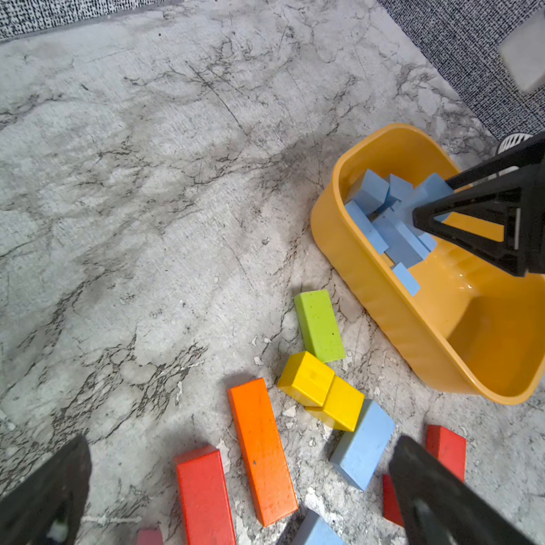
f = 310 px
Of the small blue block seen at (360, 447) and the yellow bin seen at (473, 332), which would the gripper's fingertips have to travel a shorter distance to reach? small blue block
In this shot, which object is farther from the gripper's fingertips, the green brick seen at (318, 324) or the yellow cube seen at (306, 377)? green brick
